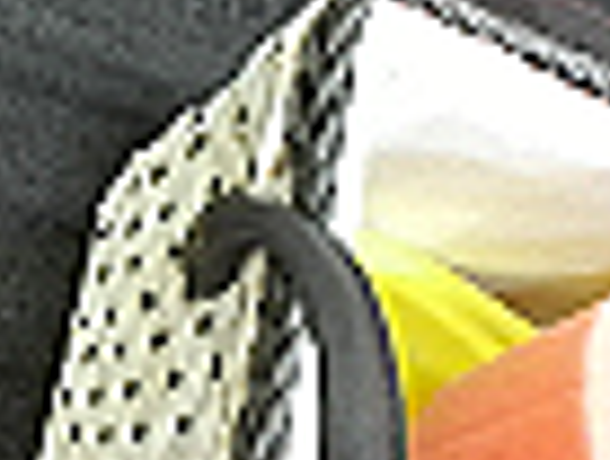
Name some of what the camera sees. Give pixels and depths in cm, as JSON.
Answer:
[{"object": "basket", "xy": [137, 358], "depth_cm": 24.1}]

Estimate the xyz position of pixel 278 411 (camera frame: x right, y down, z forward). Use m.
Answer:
(-0.006, 0.040, 0.174)

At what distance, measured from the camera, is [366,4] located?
0.208m

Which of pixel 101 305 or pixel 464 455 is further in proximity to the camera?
pixel 101 305

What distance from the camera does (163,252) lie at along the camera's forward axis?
0.251m

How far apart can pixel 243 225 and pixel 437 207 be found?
14.2 cm

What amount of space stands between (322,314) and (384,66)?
11.1cm

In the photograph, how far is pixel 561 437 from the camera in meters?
0.178

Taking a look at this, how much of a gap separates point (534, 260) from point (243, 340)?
184 mm

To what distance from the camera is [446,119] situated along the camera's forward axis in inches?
10.04

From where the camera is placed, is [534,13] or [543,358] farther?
[534,13]

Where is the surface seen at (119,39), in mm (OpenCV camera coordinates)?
(-87, -88, 370)

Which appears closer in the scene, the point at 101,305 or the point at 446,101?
the point at 446,101

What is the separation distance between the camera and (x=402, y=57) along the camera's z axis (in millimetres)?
229

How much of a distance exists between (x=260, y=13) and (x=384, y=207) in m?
0.161

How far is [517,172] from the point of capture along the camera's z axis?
27.9 centimetres

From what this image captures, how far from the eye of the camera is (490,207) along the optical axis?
301 mm

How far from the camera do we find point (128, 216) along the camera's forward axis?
29.6 cm
